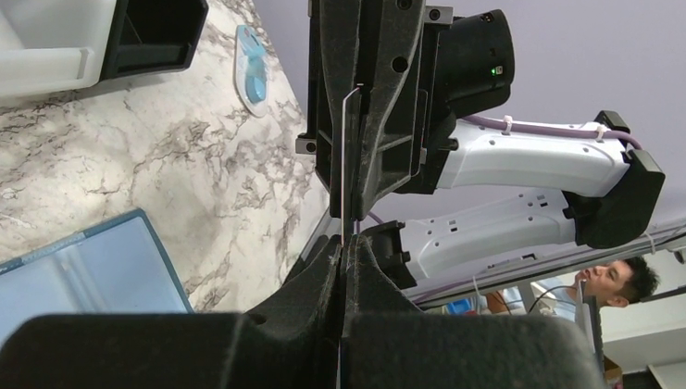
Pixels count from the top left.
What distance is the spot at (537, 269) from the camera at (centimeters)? 77.6 centimeters
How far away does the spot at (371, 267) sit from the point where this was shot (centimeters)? 10.8 centimeters
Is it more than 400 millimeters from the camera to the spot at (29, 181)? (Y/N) N
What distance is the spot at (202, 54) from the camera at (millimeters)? 493 millimeters
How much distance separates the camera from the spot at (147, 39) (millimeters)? 393 millimeters
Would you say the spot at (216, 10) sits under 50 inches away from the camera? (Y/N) Y
